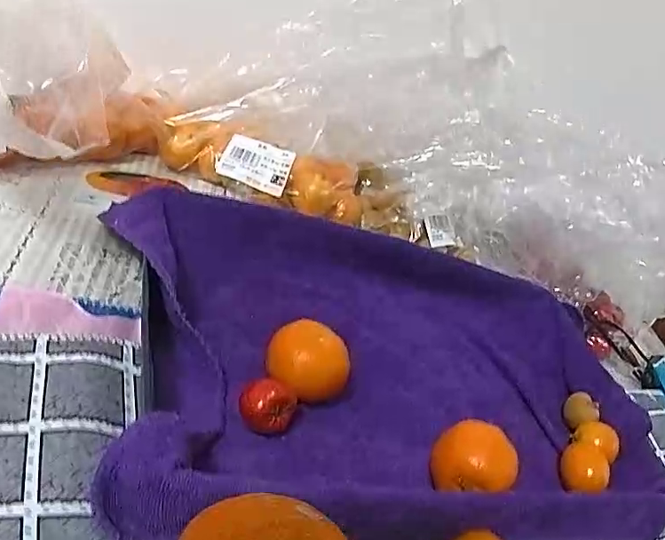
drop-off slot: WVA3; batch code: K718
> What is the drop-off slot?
WVA3
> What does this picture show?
It shows oranges and other small fruits lying on a purple cloth, with clear plastic bags of fruit behind them.
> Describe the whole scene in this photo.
Several fruits, including oranges, a small red fruit and a small brown one, rest on a purple cloth. Behind the cloth are clear plastic bags, some holding orange fruit and bearing white barcode labels. A grey and white checked fabric shows on the left, and the wall behind is pale.
> whether the purple towel at 391,343 is farther from the viewer than the small red fruit at 268,405
Return a boolean.
True
